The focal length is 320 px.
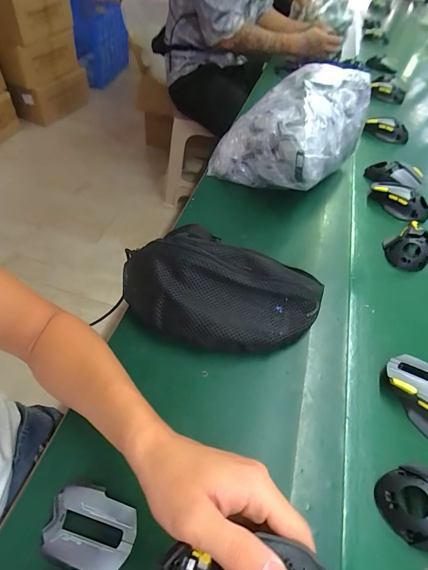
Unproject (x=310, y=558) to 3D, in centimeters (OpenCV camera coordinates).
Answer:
(5.6, 16.1, 18.5)

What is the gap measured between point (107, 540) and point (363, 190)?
2.262 ft

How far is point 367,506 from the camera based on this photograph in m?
0.316

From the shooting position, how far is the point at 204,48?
113.3 cm

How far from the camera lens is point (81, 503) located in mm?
286

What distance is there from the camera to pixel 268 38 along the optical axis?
3.529ft

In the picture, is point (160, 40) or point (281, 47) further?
point (160, 40)

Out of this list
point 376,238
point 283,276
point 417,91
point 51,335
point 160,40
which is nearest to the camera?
point 51,335

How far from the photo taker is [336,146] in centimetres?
56.6

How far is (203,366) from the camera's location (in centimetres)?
40.8

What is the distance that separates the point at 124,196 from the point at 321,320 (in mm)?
1549

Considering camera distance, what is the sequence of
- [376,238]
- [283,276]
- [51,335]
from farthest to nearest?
[376,238], [283,276], [51,335]

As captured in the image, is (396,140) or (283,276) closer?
(283,276)

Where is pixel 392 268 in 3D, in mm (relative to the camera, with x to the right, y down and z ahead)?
(296, -27, 532)

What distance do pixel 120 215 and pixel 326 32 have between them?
110.8cm

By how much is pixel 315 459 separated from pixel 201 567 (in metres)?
0.176

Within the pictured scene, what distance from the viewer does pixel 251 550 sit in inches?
7.04

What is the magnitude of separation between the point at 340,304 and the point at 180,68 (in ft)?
3.732

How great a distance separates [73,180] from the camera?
5.805 feet

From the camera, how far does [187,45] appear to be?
1.152 m

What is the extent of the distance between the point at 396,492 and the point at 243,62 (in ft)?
4.361

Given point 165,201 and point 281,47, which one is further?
point 165,201

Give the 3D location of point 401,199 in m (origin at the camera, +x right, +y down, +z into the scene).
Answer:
(0.354, -0.161, 0.609)
